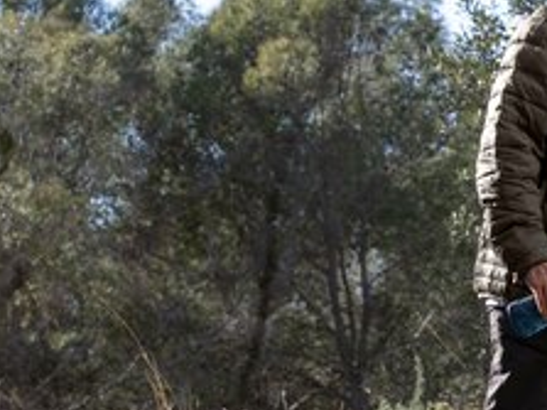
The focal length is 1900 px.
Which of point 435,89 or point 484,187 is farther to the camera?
point 435,89

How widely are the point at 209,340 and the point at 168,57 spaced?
5.87 meters

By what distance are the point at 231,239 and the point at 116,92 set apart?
3844 mm

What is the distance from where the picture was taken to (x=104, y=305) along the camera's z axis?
27.1 metres

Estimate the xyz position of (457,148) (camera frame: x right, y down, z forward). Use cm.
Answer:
(299, -92, 3080)

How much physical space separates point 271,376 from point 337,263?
2.62 metres

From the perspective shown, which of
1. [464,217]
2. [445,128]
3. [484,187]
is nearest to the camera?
[484,187]

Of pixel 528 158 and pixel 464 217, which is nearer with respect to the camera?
pixel 528 158

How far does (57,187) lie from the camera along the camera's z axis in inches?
1086

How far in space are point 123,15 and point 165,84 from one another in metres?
3.02

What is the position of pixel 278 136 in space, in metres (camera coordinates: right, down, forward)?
(0.09, -1.23, 33.95)

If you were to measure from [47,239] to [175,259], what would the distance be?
11024 mm

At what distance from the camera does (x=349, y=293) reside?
33.6m

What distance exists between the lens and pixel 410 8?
111ft

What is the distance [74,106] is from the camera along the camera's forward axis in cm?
3102

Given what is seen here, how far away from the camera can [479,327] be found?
29.0m

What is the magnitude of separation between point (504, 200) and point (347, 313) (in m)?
29.1

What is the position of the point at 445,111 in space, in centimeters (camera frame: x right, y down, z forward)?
(299, -162, 3292)

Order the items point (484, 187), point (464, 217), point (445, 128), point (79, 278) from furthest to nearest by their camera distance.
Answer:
point (445, 128) → point (79, 278) → point (464, 217) → point (484, 187)

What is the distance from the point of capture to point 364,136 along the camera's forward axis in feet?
109

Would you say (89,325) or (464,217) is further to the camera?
(89,325)

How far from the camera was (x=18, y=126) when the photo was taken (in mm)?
28383

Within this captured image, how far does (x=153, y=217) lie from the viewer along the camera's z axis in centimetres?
3350
